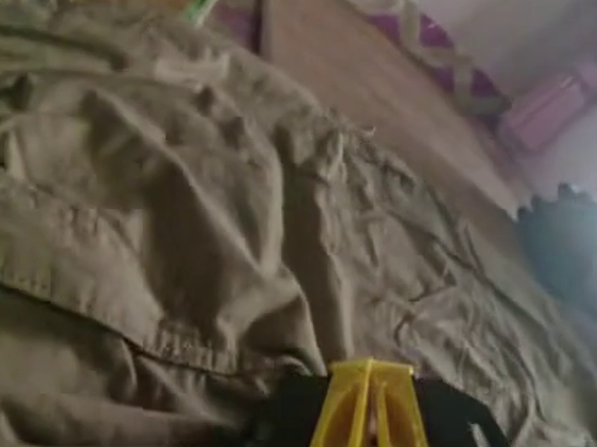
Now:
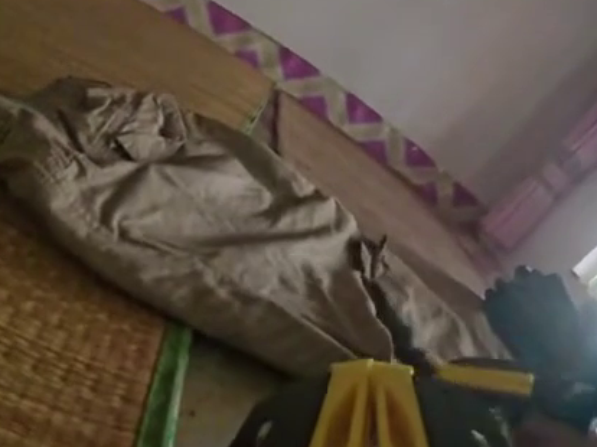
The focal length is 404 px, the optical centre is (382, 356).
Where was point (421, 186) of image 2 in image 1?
[437, 70]
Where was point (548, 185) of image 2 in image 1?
[583, 83]
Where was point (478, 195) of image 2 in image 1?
[500, 85]
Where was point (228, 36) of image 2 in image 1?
out of view
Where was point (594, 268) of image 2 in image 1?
out of view
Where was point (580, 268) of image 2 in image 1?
out of view
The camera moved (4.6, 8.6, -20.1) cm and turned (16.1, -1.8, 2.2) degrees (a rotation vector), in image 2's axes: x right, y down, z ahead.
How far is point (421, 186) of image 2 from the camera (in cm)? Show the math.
Match in image 1: (437, 70)
Lens distortion: too large to triangulate
Estimated depth ≈ 209.1 cm
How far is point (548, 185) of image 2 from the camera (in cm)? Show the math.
Match in image 1: (583, 83)
Lens distortion: too large to triangulate
Estimated depth ≈ 191.5 cm
